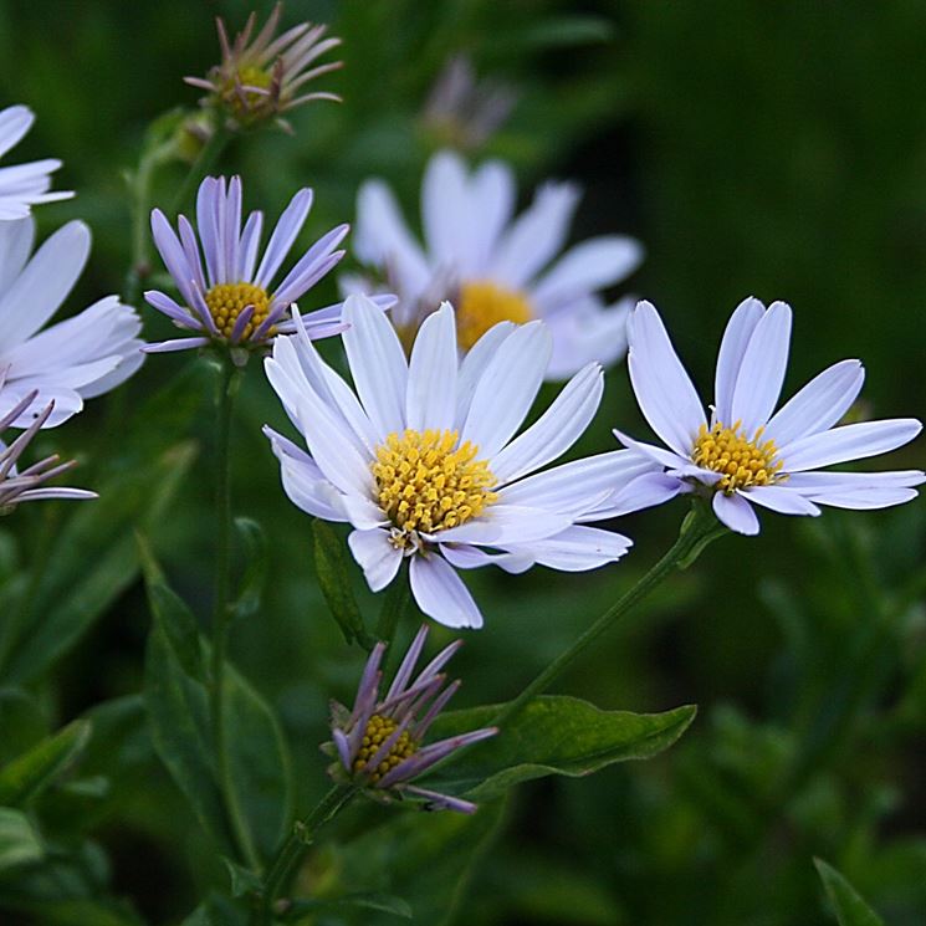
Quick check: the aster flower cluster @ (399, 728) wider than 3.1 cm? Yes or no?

no

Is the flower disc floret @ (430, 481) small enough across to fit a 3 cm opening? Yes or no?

yes

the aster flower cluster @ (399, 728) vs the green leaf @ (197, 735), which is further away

the green leaf

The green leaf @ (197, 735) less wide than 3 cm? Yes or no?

yes

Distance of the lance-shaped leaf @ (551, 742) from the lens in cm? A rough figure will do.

21 cm

